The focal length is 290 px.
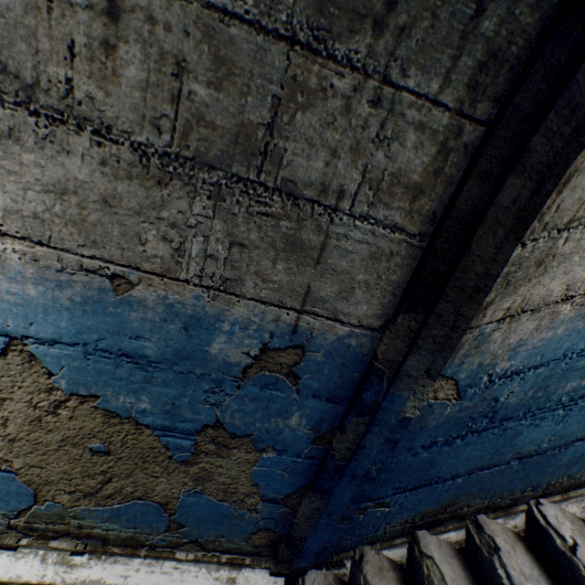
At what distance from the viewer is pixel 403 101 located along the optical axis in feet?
2.47

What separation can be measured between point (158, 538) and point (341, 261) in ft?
5.17

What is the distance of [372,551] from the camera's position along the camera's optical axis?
1.52 m

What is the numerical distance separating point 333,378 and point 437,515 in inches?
42.0

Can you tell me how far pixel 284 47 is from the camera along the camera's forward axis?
2.27 ft

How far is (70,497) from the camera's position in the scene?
125 cm

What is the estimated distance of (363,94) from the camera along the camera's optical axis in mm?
742

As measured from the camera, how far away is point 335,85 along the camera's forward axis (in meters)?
0.73

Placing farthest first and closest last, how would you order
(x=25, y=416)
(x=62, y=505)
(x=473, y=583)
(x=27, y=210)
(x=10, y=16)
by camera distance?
(x=473, y=583) → (x=62, y=505) → (x=25, y=416) → (x=27, y=210) → (x=10, y=16)

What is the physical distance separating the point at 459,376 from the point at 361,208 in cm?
78

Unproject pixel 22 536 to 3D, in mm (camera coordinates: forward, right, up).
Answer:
(1322, -1221, -1101)

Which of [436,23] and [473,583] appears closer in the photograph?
[436,23]

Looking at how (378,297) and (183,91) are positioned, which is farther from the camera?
(378,297)

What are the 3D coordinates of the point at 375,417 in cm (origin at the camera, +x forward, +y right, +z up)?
(111, 31, -47)

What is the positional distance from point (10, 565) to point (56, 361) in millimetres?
1125

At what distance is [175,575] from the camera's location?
4.70 feet

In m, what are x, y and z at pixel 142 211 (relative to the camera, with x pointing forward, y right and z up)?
(0.82, -0.42, 0.23)

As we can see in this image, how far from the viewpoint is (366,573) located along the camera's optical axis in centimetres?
144

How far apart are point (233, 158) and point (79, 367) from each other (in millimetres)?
873

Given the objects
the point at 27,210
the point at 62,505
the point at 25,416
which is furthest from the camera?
the point at 62,505

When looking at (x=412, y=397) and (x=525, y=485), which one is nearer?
(x=412, y=397)

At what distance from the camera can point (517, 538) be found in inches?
56.8

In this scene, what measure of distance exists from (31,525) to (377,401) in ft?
5.30
